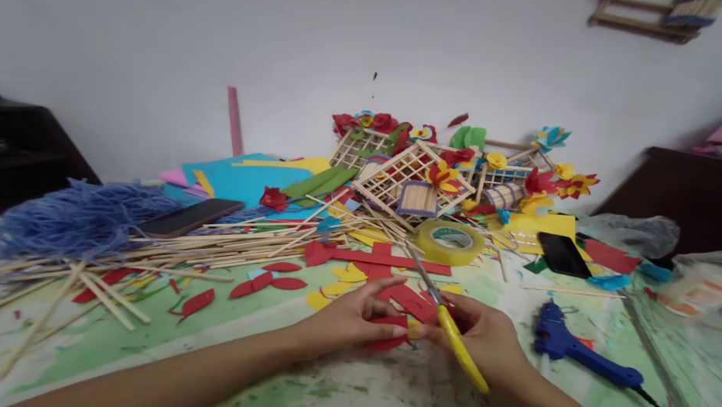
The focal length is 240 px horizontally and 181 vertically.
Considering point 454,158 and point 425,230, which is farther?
point 454,158

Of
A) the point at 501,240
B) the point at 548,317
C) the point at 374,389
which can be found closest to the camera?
the point at 374,389

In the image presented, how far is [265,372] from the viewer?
0.209 m

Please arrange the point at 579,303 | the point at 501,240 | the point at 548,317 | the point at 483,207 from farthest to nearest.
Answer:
the point at 483,207, the point at 501,240, the point at 579,303, the point at 548,317

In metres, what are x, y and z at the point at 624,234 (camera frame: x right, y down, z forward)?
(0.640, 0.092, 0.501)

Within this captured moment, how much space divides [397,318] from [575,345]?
0.754 ft

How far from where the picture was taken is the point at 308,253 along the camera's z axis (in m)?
0.403

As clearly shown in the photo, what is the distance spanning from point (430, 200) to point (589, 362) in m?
0.383

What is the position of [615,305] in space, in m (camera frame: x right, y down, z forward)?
(0.422, 0.221, 0.318)

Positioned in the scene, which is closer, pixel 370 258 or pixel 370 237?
pixel 370 258

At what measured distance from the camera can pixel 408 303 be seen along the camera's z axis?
311 millimetres

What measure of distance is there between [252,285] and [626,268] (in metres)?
0.721

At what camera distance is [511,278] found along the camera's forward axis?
0.377 meters

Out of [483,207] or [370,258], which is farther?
[483,207]

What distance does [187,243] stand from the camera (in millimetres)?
410

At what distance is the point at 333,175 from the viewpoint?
0.658m

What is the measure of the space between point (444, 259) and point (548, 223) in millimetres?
340

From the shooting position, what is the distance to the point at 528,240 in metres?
0.490

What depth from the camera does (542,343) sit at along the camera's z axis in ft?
0.795

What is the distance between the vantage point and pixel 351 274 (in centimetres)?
36.8

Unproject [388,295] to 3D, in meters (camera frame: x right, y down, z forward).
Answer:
(0.038, 0.175, 0.327)

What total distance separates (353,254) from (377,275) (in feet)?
0.234

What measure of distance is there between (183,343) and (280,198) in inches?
12.69
